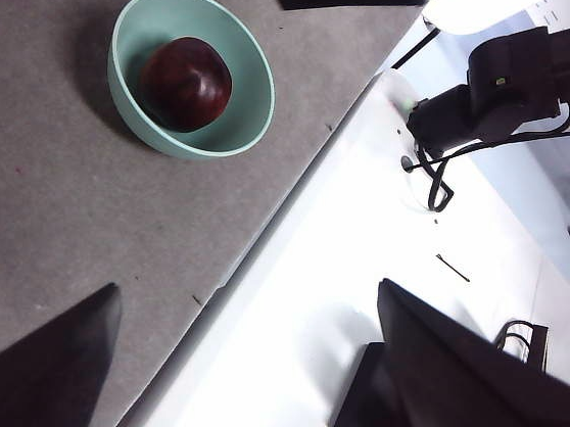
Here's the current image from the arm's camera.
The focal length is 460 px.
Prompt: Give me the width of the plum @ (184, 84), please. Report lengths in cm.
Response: 5.8

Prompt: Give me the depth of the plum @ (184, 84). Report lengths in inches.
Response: 11.7

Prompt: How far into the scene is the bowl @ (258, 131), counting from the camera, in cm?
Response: 32.0

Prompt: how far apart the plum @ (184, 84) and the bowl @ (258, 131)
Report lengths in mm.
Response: 60

